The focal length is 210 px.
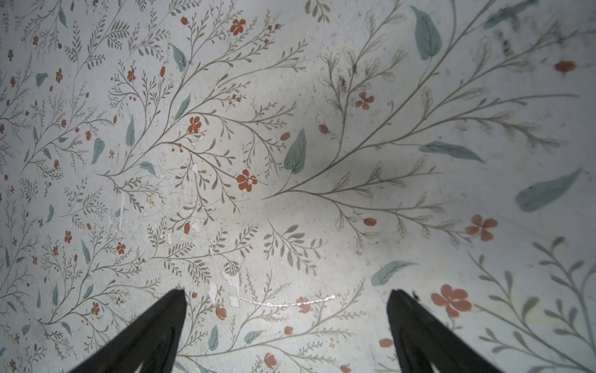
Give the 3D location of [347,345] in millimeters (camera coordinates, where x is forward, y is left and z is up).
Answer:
(153, -44, -113)

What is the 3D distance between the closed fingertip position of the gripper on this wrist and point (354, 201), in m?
0.08

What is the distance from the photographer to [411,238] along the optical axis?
13.8 centimetres

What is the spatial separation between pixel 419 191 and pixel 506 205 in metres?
0.04

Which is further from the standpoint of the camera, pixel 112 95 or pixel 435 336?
pixel 112 95

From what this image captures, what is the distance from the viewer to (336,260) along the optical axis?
0.15 m

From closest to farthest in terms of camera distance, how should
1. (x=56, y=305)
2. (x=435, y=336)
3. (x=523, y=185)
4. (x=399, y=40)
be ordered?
(x=435, y=336), (x=523, y=185), (x=399, y=40), (x=56, y=305)

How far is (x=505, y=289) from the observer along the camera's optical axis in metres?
0.12

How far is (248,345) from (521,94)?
254 mm

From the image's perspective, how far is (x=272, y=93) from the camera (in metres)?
0.17

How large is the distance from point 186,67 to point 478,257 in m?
0.27

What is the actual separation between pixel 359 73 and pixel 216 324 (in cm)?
23.3

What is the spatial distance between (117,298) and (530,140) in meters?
0.39

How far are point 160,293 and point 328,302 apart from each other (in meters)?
0.18

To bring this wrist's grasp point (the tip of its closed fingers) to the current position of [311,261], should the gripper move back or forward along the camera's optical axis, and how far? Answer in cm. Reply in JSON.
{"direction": "forward", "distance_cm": 6.8}

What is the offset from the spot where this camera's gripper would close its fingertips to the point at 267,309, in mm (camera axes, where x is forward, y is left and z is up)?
(81, 16, -50)

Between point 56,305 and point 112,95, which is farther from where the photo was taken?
point 56,305

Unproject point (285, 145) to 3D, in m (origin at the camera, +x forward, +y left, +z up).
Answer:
(0.169, 0.002, 0.028)

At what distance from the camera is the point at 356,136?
150mm

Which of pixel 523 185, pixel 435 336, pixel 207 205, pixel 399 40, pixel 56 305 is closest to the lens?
pixel 435 336

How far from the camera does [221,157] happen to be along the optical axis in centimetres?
19.0

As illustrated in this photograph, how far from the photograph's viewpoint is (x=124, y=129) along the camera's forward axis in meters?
0.23

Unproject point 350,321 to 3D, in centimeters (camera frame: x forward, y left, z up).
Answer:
(15.2, -4.6, -9.5)

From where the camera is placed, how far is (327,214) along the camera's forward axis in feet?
0.52

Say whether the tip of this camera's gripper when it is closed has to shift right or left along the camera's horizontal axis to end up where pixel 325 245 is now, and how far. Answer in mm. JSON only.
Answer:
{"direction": "right", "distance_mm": 29}

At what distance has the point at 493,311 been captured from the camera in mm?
123

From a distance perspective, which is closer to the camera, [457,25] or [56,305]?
[457,25]
